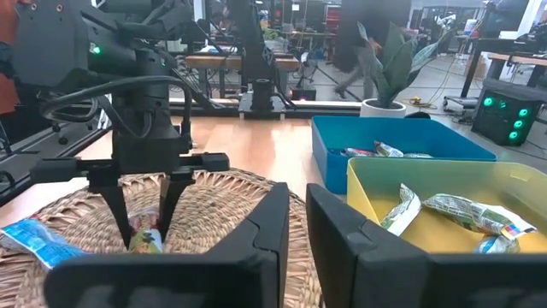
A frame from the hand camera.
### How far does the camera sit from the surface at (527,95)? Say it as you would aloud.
two hundred eighty-two centimetres

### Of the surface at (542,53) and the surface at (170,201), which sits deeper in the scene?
the surface at (542,53)

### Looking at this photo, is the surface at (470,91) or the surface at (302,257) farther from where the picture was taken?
the surface at (470,91)

